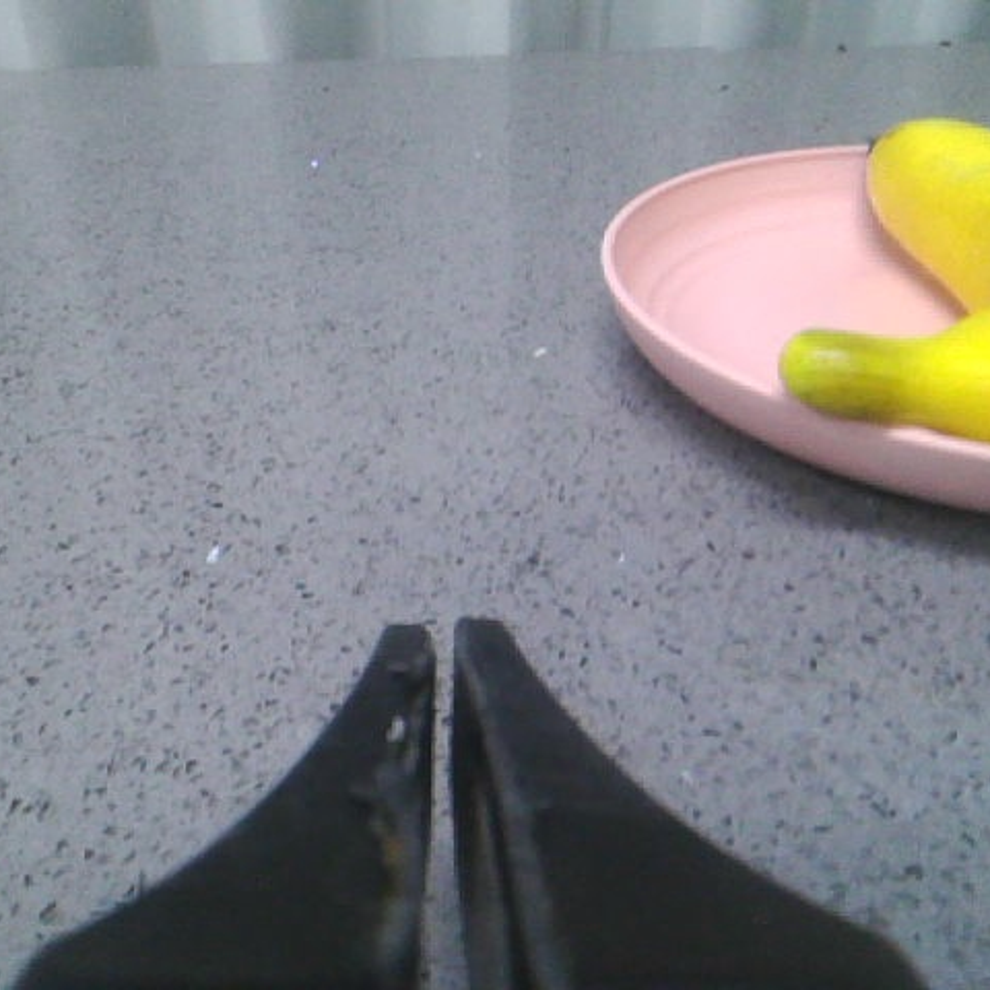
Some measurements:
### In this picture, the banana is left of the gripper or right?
right

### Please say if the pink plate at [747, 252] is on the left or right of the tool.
right

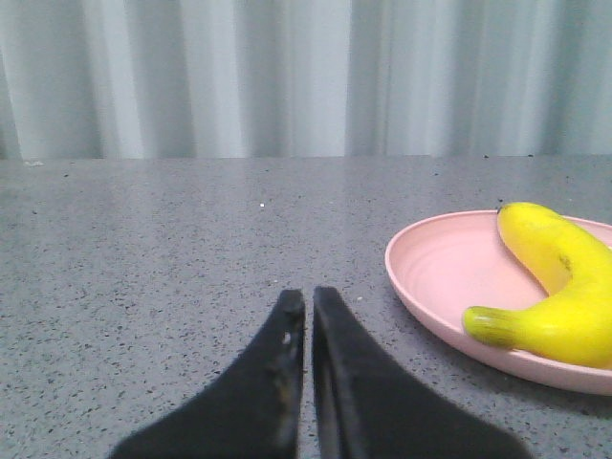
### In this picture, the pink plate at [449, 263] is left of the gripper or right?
right

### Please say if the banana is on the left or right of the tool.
right

